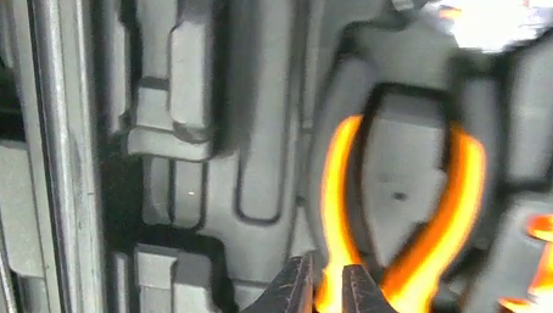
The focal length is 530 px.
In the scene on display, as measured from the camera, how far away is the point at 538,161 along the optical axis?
0.476 feet

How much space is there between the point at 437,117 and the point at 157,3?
86 millimetres

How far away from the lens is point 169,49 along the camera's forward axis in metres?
0.16

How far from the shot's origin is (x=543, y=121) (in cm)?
14.2

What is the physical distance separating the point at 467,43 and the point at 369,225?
65 mm

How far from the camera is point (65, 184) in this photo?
0.556 ft

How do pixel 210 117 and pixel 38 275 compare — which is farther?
pixel 38 275

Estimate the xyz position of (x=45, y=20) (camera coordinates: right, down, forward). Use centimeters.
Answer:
(-6.0, -3.6, 15.1)

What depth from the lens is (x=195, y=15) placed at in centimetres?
15.3

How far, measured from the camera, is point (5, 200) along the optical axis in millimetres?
181

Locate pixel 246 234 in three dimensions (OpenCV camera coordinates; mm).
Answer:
(-10, 29, 193)

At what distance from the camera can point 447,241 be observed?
0.513 ft

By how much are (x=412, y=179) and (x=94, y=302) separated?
11.7 centimetres

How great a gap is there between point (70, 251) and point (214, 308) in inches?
2.04

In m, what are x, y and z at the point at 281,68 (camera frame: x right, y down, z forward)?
(0.002, -0.026, 0.163)

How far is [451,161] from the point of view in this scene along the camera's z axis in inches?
6.20

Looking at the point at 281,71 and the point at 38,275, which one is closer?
the point at 281,71

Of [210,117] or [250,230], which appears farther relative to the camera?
[250,230]

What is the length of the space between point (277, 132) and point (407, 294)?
0.221ft

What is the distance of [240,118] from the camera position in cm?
17.1

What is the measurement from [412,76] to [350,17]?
1.03 inches
